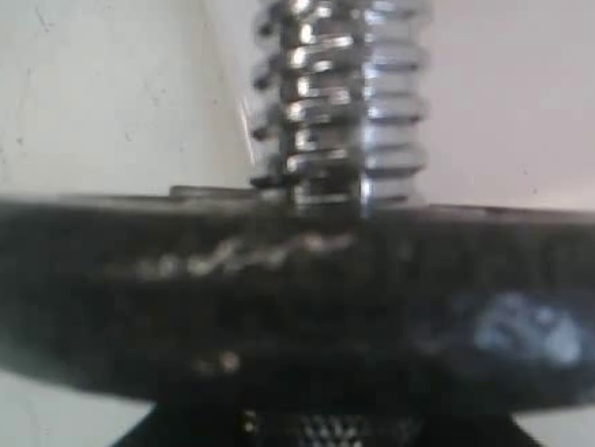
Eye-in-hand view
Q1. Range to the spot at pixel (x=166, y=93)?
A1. Around 0.220 metres

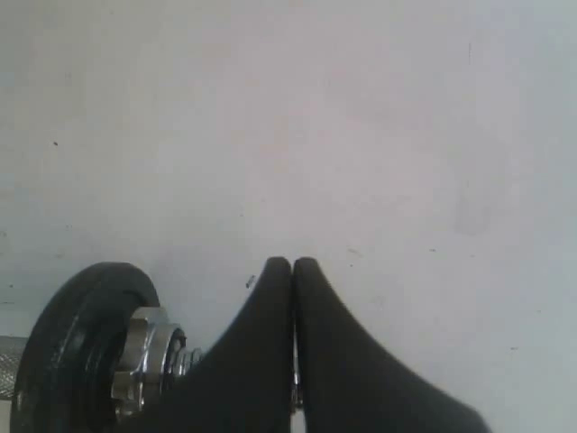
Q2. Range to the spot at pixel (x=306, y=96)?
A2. Around 0.232 metres

